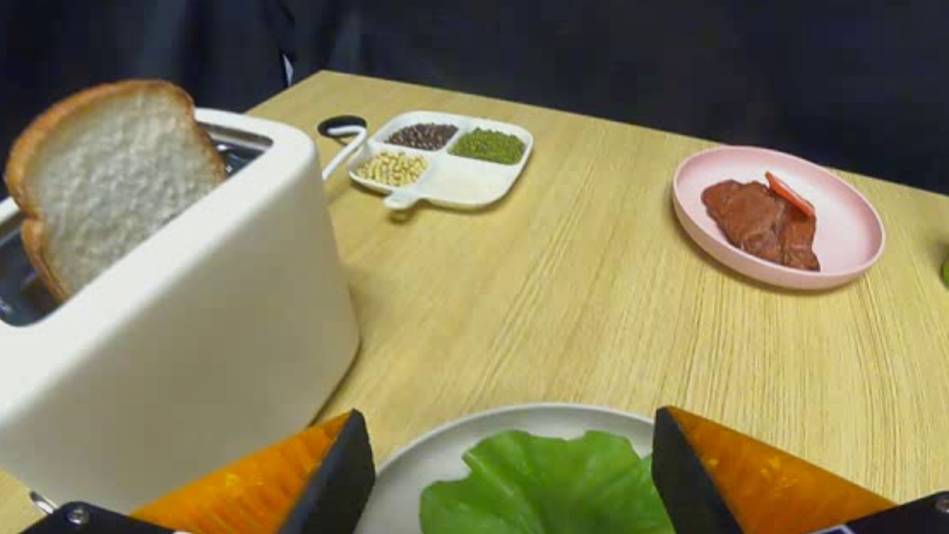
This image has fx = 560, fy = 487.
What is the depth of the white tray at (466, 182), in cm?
55.3
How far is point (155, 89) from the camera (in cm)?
18.4
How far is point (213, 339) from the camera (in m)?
0.185
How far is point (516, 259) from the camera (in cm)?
43.8
